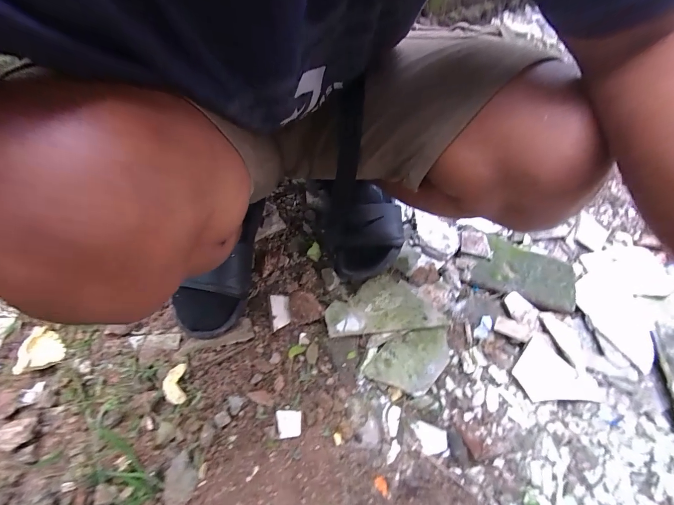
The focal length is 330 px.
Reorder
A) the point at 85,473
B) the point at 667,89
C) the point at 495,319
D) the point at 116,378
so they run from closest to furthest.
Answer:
the point at 667,89 → the point at 85,473 → the point at 116,378 → the point at 495,319

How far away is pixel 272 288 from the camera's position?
551mm

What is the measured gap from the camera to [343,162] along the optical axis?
0.362m

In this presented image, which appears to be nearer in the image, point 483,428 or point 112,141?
point 112,141

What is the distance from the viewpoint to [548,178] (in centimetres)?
23.2

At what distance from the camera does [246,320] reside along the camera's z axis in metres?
0.494

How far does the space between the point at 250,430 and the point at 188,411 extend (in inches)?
3.46

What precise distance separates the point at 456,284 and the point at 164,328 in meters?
0.476

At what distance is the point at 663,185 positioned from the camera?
6.85 inches

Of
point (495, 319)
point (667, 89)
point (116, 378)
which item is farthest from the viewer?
point (495, 319)

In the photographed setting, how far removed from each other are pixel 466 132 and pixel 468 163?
25 millimetres

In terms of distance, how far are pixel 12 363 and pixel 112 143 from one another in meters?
0.511

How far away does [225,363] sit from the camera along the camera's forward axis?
47.4 centimetres

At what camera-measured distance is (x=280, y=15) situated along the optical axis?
0.598 feet

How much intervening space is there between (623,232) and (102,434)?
940 mm

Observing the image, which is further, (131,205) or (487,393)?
(487,393)

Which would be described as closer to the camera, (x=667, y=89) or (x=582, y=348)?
(x=667, y=89)

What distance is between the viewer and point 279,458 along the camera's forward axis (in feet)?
1.386

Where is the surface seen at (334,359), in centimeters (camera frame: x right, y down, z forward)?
(-0.4, 15.9, 48.5)

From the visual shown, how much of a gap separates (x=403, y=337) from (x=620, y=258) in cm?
47.2

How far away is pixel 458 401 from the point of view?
461 millimetres

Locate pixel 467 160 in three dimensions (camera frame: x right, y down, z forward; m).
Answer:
(0.107, -0.075, 0.267)

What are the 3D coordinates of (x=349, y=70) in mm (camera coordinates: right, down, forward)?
(11, -171, 306)
